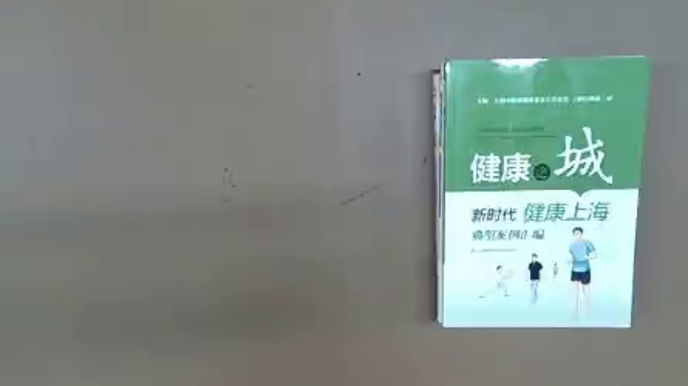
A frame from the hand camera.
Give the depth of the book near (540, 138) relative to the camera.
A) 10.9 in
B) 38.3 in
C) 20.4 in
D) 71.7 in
C)
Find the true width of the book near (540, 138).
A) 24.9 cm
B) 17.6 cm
B)
